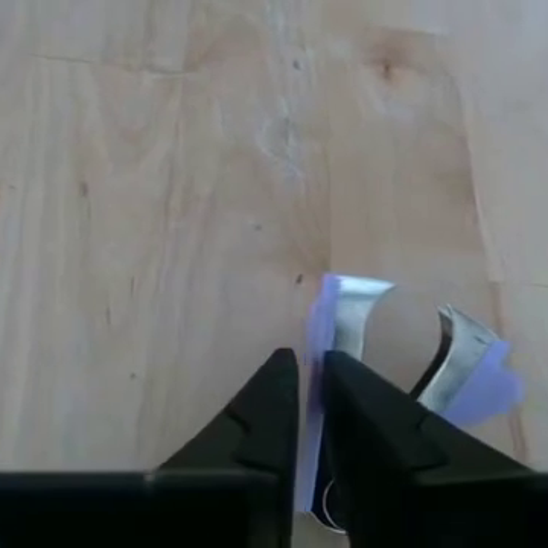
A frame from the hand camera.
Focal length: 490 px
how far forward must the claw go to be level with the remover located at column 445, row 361 about 1.8 cm
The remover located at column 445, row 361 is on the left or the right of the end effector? right
